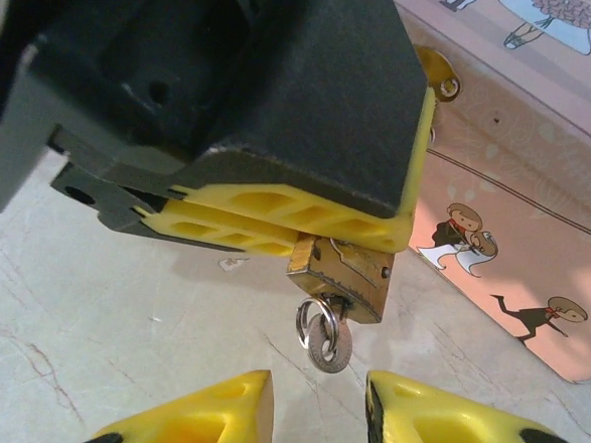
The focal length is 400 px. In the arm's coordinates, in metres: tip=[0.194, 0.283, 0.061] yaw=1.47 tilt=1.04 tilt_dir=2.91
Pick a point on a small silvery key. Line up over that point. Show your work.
Small silvery key: at (325, 339)
Where the gripper would land: (287, 422)
Gap right in the image ≈ 0.003 m
Gap up in the image ≈ 0.012 m
Image right, in the arm's axes = (cos(yaw), sin(yaw)) = (cos(1.47), sin(1.47)) = (0.101, 0.995)
Image up, in the arm's axes = (-sin(yaw), cos(yaw)) = (-0.995, 0.101)
Move = gap right * image right + gap up * image up = 0.003 * (0.101, 0.995) + 0.012 * (-0.995, 0.101) = (-0.012, 0.004) m
Goal = tip + move = (0.194, 0.283) + (-0.012, 0.004) = (0.182, 0.287) m
Length of the move = sqrt((-0.012)^2 + 0.004^2) = 0.013 m
Lined up before moving (within 0.02 m)? 0.013 < 0.02, so yes
